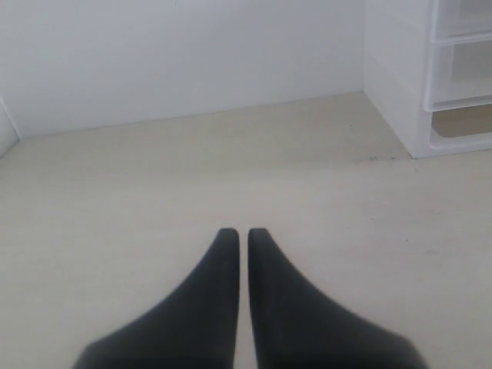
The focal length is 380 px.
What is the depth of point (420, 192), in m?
0.376
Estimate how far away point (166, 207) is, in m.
0.415
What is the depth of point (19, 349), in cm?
28.8
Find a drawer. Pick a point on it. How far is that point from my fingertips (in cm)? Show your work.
Where the fingertips would meet: pixel (249, 268), depth ≈ 12.0 cm
Drawer: pixel (460, 68), depth ≈ 38.5 cm
Ahead = object depth - fingertip depth = 38.5 - 12.0 = 26.5 cm
Right of the fingertips ≈ 21.5 cm
Down from the fingertips ≈ -13.1 cm
Distance = √(ahead² + right² + down²) = √(26.5² + 21.5² + (-13.1)²) = 36.6 cm
